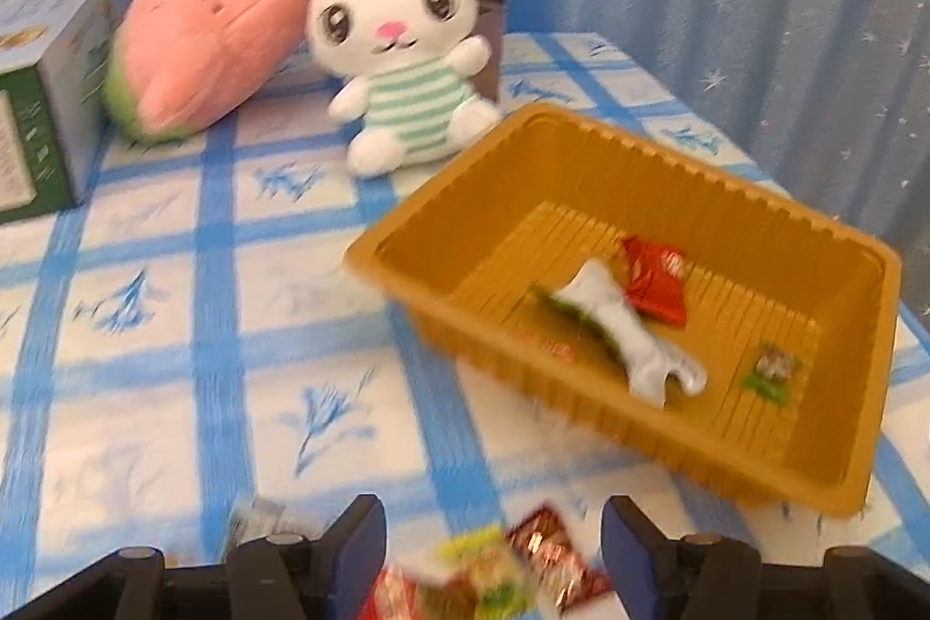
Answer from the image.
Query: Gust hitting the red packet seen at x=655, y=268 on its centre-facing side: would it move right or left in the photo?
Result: right
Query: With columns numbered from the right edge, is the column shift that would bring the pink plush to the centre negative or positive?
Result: negative
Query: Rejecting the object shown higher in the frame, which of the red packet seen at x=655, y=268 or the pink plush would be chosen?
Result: the red packet
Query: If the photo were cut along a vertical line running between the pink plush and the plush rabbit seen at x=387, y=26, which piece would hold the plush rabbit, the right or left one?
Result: right
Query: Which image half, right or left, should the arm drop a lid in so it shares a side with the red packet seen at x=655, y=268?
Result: right
